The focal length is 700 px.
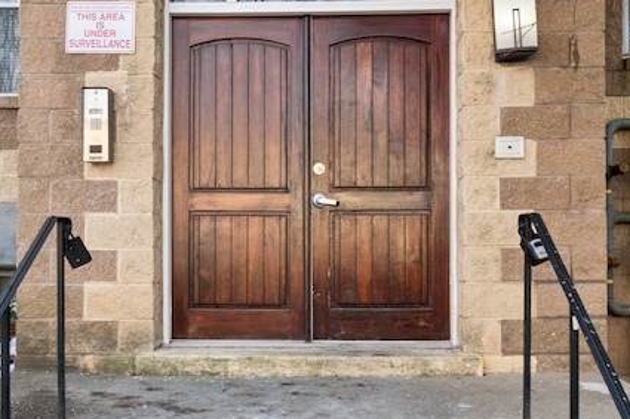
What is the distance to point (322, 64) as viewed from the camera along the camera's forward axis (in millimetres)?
4666

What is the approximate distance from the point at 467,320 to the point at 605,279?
89 cm

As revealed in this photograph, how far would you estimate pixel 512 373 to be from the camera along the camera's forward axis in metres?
4.41

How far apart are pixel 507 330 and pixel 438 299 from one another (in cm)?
50

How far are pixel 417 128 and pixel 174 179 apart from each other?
167cm

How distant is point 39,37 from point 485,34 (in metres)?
2.86

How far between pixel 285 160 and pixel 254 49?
0.78 meters

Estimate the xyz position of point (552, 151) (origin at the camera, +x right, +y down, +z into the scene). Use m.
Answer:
(1.49, -0.37, 4.42)

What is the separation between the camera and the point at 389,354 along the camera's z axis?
4423 mm

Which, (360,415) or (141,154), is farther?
(141,154)

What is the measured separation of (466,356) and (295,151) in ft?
5.58

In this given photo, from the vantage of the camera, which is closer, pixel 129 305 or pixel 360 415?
pixel 360 415

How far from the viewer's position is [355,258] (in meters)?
4.70

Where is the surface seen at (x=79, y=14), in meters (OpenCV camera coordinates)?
(-1.51, -1.26, 4.44)

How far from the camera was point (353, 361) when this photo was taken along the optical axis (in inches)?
172

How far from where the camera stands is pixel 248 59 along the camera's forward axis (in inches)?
184

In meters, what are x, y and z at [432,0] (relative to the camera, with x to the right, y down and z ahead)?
(0.78, -1.40, 4.65)

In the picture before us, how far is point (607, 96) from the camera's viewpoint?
16.7ft

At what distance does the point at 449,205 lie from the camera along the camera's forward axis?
184 inches

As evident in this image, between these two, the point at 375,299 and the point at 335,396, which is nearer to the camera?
the point at 335,396

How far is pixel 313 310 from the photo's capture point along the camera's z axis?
15.4 ft
